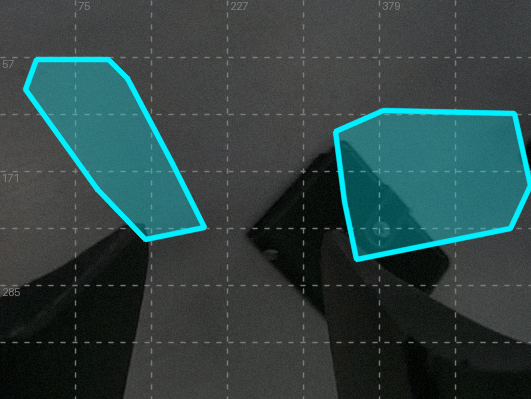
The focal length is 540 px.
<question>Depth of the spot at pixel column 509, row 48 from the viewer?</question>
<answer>Around 14.9 in.</answer>
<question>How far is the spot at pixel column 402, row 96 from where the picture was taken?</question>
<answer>That's 13.5 in.</answer>
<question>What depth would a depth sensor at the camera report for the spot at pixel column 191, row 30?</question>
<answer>About 11.6 in from the camera.</answer>
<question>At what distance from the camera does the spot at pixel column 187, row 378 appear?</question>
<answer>About 11.2 in from the camera.</answer>
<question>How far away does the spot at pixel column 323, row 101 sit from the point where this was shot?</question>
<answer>Depth: 12.7 in.</answer>
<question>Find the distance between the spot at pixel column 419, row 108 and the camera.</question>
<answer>I'd estimate 13.7 in.</answer>
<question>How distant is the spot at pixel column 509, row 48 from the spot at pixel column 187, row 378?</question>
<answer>I'd say 12.1 in.</answer>
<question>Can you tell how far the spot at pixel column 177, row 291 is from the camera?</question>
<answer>Its depth is about 11.2 in.</answer>
